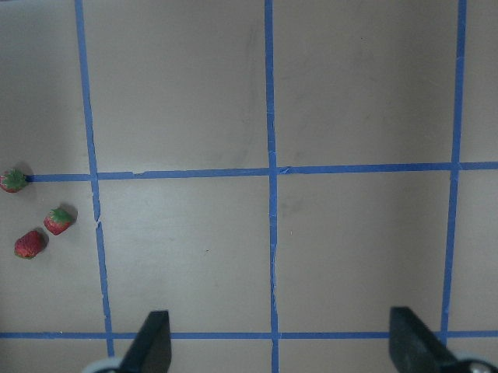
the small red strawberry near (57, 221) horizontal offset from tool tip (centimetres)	left: 27.0
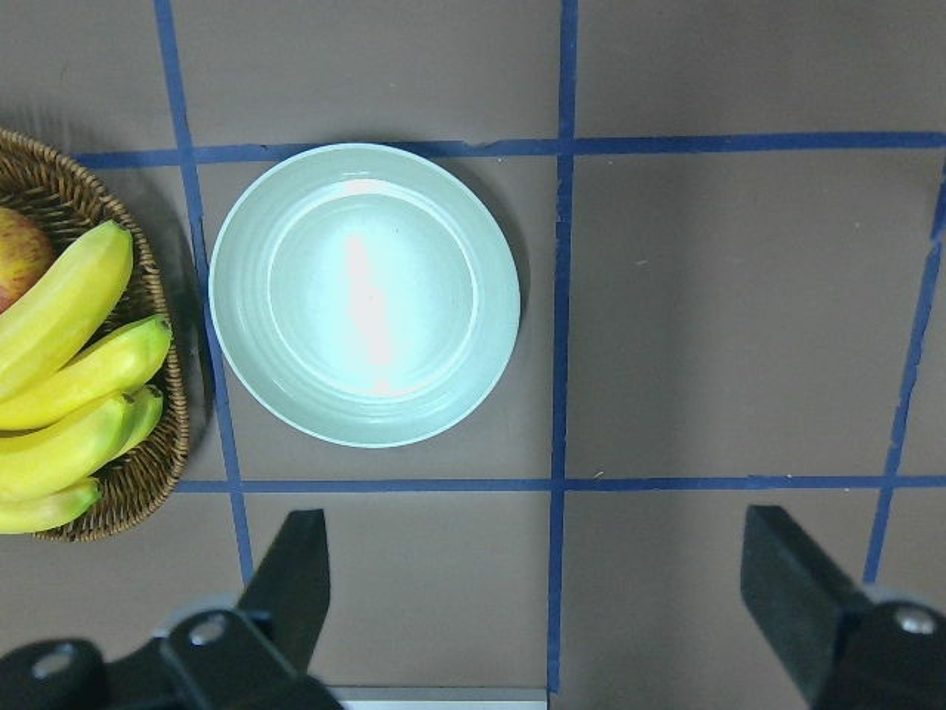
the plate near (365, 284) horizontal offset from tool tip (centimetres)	left: 9.6
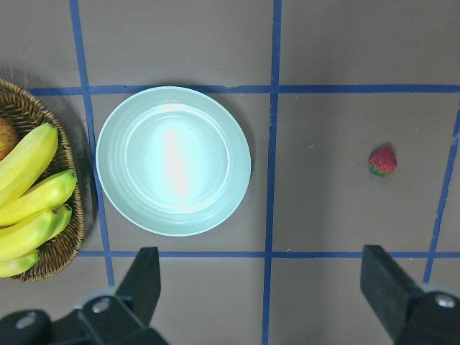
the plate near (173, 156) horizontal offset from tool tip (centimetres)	left: 9.9
